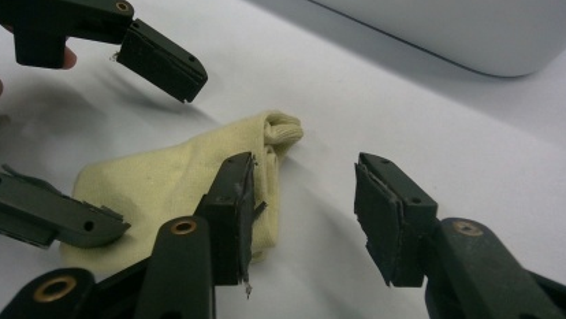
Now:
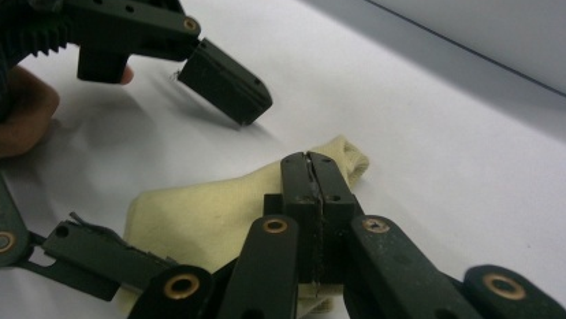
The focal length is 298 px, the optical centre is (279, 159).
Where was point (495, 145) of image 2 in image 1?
[413, 112]
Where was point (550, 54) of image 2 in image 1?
[452, 31]
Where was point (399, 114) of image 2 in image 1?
[331, 91]
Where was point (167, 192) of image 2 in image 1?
[106, 162]
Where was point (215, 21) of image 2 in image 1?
[165, 20]
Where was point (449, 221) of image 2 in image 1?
hidden
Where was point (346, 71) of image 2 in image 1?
[285, 58]
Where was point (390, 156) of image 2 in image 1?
[321, 126]
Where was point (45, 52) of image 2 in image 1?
moved
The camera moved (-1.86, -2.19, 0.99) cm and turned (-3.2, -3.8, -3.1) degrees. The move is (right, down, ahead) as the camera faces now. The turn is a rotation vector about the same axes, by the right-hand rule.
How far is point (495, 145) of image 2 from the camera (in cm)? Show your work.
In image 1: (413, 112)
Lens distortion: small
Without the rotation = (413, 112) rotated by (3.2, 3.8, 3.1) degrees = (442, 101)
Shift in x = 442 − 495 = -53 px
Pixels from centre = 442 − 279 = 163 px
Depth = (focal length × move right − pixels from centre × move ahead) ÷ shift = (298 × (-1.86) − 163 × 0.99) ÷ (-53) = (-554.28 − 161.37) ÷ (-53) = -715.65 ÷ (-53) = 13.5 cm
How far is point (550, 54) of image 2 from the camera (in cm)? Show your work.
In image 1: (452, 31)
Lens distortion: small
Without the rotation = (452, 31) rotated by (3.2, 3.8, 3.1) degrees = (492, 15)
Shift in x = 492 − 550 = -58 px
Pixels from centre = 492 − 279 = 213 px
Depth = (focal length × move right − pixels from centre × move ahead) ÷ shift = (298 × (-1.86) − 213 × 0.99) ÷ (-58) = (-554.28 − 210.87) ÷ (-58) = -765.15 ÷ (-58) = 13.2 cm
